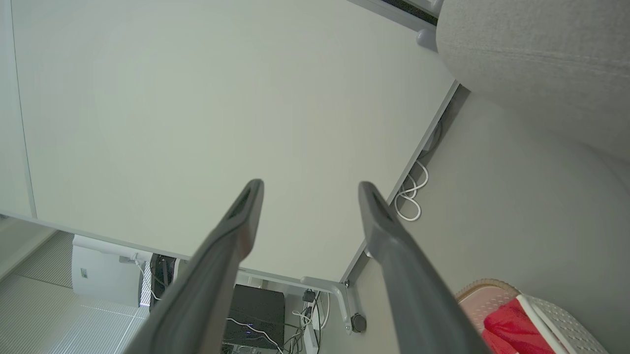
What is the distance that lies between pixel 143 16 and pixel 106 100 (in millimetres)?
251

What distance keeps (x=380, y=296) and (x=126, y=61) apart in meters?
1.052

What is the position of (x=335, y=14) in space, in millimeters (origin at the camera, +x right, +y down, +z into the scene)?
(54, -397, 583)

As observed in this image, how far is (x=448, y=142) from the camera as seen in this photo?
0.743 m

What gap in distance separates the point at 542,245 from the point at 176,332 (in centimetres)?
60.0

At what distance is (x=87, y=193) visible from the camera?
0.762 m

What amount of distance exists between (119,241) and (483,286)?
1.100 meters

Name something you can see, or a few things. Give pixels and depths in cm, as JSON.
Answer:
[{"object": "clothing", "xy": [512, 329], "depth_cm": 33.4}]

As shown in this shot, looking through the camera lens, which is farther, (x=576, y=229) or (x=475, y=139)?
(x=475, y=139)

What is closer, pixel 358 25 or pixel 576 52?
pixel 576 52

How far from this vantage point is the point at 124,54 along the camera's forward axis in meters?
0.587

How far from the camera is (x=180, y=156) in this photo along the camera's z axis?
2.377 ft

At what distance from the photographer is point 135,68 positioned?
1.979ft

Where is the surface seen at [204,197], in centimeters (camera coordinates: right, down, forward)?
(-36.2, 7.2, 79.8)

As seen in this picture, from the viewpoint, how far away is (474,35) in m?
0.268

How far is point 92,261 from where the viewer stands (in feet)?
3.459

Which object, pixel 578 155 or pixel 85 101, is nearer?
pixel 578 155

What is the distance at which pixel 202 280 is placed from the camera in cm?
6.4
